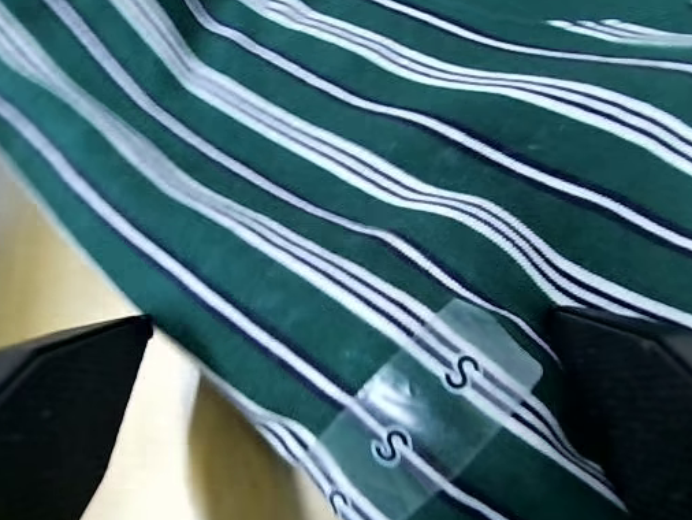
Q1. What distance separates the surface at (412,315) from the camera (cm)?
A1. 9.7 centimetres

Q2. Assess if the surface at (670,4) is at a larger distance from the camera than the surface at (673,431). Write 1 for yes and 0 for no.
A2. 1

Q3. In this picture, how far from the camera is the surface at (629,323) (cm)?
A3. 7.1 centimetres

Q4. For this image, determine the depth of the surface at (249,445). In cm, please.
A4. 10.6 centimetres

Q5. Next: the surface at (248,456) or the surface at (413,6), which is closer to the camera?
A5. The surface at (248,456)

